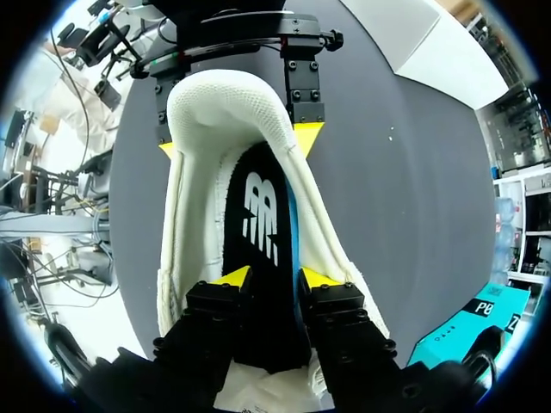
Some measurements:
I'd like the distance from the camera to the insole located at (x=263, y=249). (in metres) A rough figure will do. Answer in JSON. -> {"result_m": 0.12}
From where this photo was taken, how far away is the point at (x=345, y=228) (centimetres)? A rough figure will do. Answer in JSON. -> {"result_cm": 16}
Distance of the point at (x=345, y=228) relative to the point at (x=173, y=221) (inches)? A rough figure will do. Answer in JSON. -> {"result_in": 6}
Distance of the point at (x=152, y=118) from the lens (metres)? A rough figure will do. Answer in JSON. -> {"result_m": 0.17}
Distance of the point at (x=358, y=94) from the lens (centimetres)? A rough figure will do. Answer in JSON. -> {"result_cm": 17}
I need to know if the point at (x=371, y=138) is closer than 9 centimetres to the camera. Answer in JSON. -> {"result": false}
